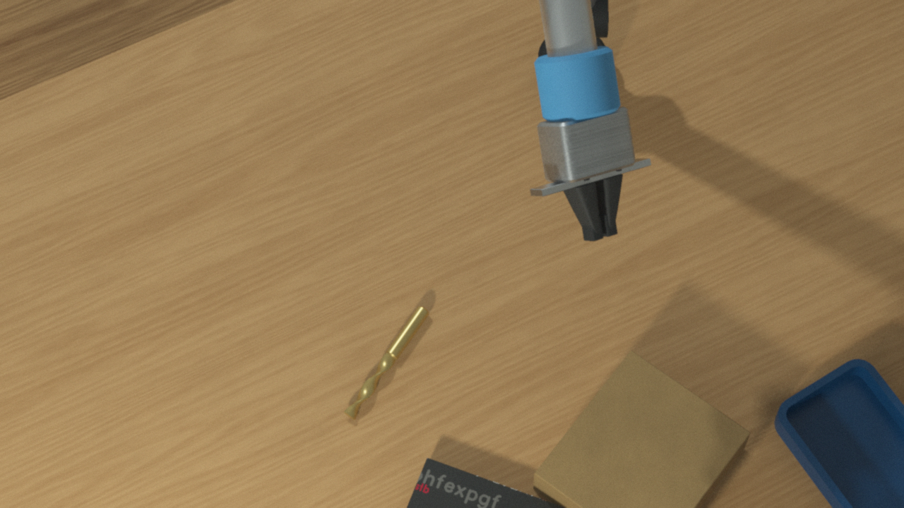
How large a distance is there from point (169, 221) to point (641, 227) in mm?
451

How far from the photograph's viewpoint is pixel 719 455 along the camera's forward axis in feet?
5.145

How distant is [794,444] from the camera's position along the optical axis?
5.238 ft

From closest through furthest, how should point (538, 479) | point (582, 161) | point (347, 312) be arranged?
point (582, 161) < point (538, 479) < point (347, 312)

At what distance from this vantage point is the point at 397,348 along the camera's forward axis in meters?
1.654

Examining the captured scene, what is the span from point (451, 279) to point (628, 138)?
319mm

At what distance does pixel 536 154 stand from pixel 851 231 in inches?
12.12

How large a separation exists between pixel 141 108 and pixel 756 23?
2.024 feet

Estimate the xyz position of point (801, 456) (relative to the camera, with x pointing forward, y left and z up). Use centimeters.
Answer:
(159.5, -30.9, -17.9)

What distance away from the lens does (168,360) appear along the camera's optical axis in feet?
5.472

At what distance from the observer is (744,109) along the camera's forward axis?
1.761 meters

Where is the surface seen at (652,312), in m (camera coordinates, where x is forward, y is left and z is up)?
(1.675, -0.186, -0.055)

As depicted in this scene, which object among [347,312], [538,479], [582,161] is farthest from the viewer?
[347,312]

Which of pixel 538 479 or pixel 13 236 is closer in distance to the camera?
pixel 538 479

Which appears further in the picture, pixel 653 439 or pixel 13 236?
pixel 13 236

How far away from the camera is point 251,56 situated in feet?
5.907

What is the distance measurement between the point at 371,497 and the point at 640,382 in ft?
0.855

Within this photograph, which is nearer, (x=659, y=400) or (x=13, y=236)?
(x=659, y=400)

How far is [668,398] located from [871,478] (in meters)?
0.196

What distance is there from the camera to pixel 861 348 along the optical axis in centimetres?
165.5

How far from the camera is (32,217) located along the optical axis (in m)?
1.733

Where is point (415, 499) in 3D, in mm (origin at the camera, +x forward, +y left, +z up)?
(1589, 32, -216)

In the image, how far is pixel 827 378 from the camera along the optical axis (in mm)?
1617
